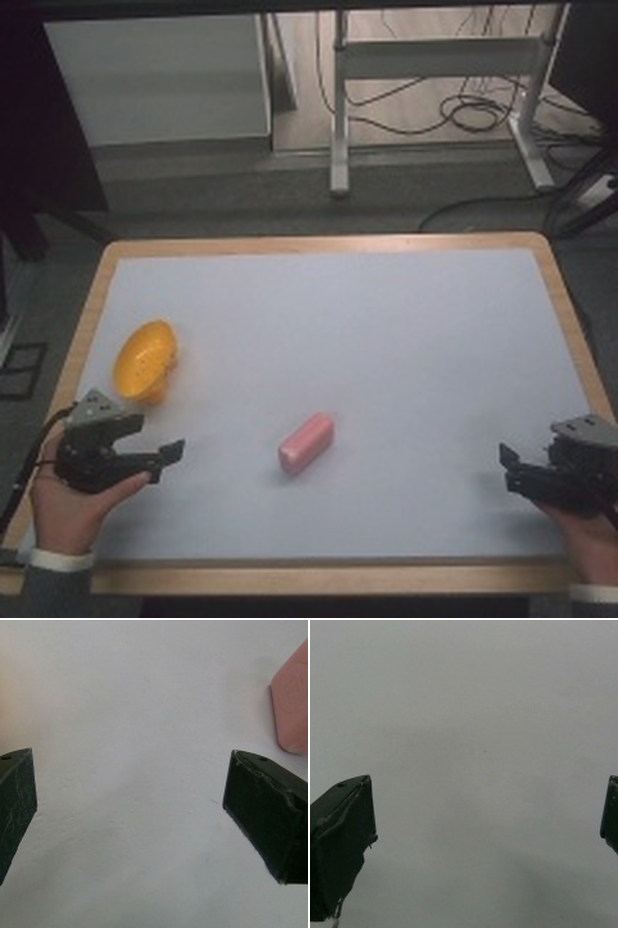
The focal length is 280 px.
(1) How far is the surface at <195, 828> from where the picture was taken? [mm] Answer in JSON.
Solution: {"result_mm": 168}
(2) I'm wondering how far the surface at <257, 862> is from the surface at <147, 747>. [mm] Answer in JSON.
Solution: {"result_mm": 95}
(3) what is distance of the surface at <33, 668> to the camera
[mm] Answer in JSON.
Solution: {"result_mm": 194}
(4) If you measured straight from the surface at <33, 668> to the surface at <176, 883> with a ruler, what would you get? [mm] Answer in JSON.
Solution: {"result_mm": 175}
